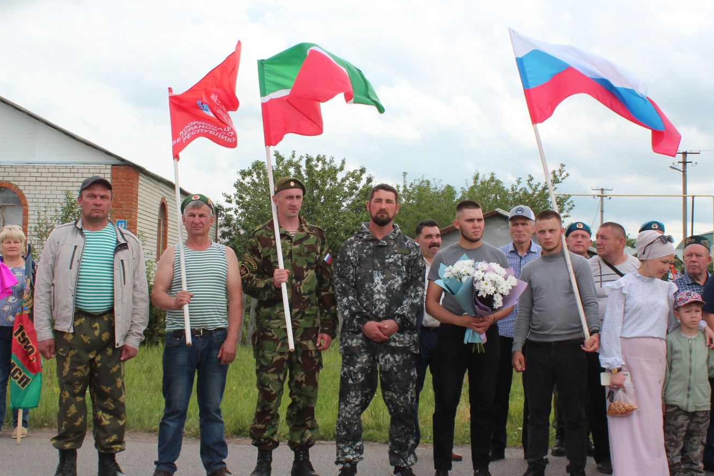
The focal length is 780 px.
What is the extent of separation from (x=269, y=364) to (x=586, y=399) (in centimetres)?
294

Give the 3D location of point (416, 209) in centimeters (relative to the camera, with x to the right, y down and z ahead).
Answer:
(403, -192, 5251)

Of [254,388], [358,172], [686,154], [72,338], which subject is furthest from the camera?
[686,154]

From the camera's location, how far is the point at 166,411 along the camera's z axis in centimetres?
598

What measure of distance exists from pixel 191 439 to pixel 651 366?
4349 mm

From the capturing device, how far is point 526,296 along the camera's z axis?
21.3 ft

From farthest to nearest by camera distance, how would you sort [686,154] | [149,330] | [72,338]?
[686,154], [149,330], [72,338]

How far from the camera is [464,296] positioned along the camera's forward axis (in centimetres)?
607

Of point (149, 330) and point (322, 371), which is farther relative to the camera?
point (149, 330)

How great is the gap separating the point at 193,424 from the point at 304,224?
2.77 metres

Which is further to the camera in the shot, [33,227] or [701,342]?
[33,227]

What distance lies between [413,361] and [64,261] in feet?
9.23

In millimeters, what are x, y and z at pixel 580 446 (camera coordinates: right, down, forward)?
(1751, 1634, 6112)

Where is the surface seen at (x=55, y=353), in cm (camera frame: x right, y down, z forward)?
(-228, 88, 584)

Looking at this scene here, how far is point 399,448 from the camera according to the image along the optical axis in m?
6.18

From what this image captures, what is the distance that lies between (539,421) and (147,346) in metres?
9.46

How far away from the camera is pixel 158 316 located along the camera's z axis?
14.3 metres

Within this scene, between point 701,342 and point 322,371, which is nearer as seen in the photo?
point 701,342

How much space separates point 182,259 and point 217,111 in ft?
4.65

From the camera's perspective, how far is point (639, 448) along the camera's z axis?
585 centimetres

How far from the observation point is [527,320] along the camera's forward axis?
6.50 metres

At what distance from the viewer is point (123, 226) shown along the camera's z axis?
20.9ft

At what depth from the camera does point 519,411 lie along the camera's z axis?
354 inches
